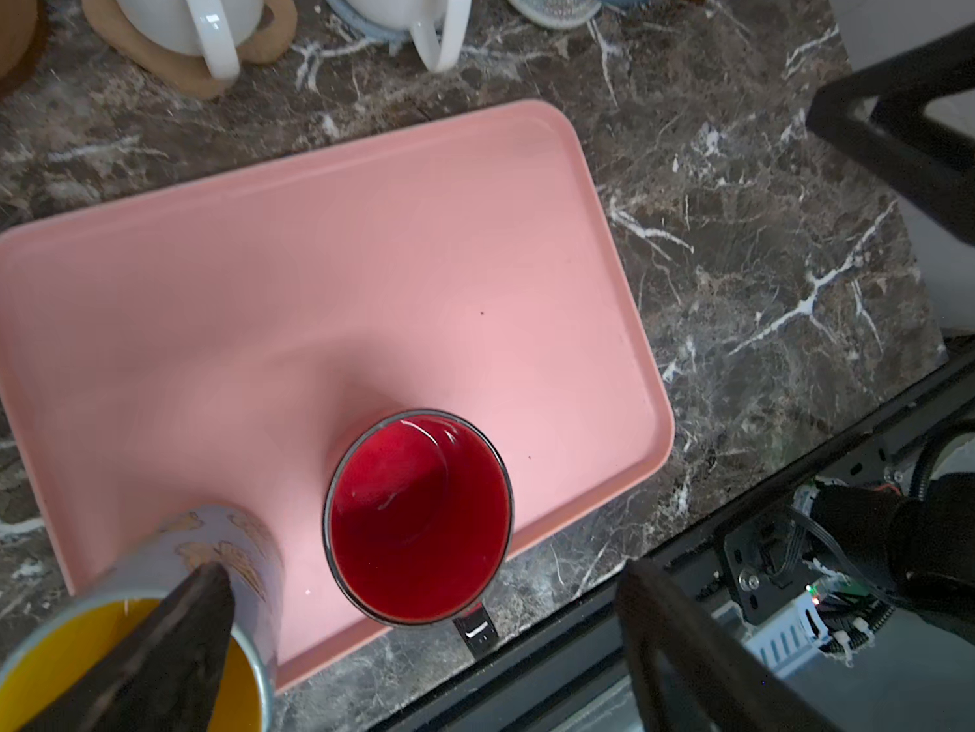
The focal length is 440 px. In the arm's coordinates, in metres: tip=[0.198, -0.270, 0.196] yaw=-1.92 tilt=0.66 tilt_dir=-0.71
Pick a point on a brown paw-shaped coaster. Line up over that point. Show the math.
Brown paw-shaped coaster: pixel (184, 70)
Spot straight below the gripper: (340, 474)
Error right in the image ≈ -0.099 m
Error up in the image ≈ 0.226 m
Image right, in the arm's axes = (cos(yaw), sin(yaw)) = (cos(-1.92), sin(-1.92)) = (-0.342, -0.940)
Image up, in the arm's axes = (-sin(yaw), cos(yaw)) = (0.940, -0.342)
Move = error right × image right + error up × image up = -0.099 × (-0.342, -0.940) + 0.226 × (0.940, -0.342) = (0.246, 0.016) m
Target = tip + move = (0.198, -0.270) + (0.246, 0.016) = (0.444, -0.254) m
Distance to move = √(0.246² + 0.016²) = 0.247 m
Lined up before moving (within 0.02 m)? 0.247 ≥ 0.02, so no
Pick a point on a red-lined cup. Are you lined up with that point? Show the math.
Red-lined cup: pixel (419, 499)
Spot straight below the gripper: (340, 474)
Error right in the image ≈ 0.049 m
Error up in the image ≈ -0.016 m
Image right, in the arm's axes = (cos(yaw), sin(yaw)) = (cos(-1.92), sin(-1.92)) = (-0.342, -0.940)
Image up, in the arm's axes = (-sin(yaw), cos(yaw)) = (0.940, -0.342)
Move = error right × image right + error up × image up = 0.049 × (-0.342, -0.940) + (-0.016) × (0.940, -0.342) = (-0.032, -0.041) m
Target = tip + move = (0.198, -0.270) + (-0.032, -0.041) = (0.166, -0.311) m
Distance to move = √((-0.032)² + (-0.041)²) = 0.052 m
Lined up (within 0.02 m)? 0.052 ≥ 0.02, so no
